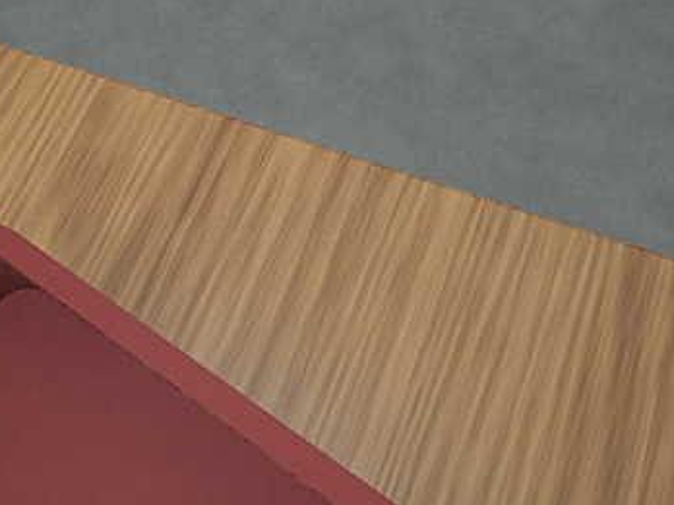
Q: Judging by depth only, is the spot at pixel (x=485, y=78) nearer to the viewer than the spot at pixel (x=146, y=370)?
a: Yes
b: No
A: b
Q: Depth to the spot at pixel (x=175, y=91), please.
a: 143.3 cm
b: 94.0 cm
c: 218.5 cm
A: b
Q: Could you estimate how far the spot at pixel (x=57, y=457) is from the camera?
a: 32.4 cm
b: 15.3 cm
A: b
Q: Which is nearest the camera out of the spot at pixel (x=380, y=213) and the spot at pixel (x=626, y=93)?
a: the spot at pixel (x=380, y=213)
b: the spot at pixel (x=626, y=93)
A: a
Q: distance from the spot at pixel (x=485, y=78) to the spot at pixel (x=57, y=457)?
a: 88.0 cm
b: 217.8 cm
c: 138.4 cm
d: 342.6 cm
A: a
